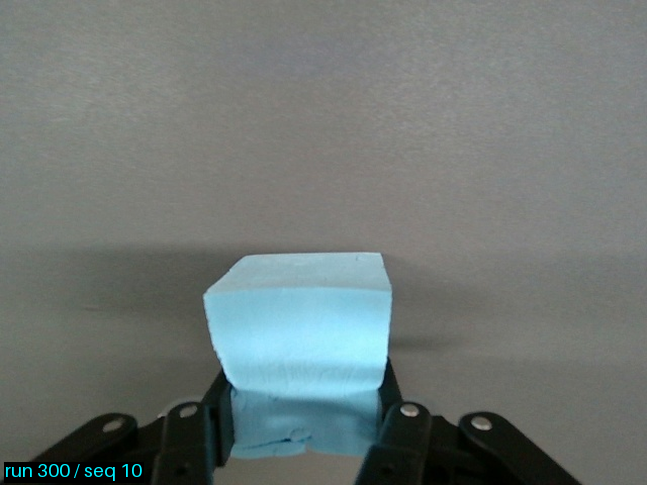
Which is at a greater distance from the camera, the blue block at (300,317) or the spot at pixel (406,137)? The spot at pixel (406,137).
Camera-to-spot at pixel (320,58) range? 17.1 cm.
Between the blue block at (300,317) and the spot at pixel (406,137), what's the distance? 9.8 cm.
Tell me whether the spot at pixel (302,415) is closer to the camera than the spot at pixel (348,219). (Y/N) Y.
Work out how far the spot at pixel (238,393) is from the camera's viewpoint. 13.3 cm.
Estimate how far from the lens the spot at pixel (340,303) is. 12.4 cm.
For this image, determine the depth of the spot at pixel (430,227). 18.3 cm.
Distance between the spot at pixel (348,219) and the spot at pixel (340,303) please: 6.6 cm.
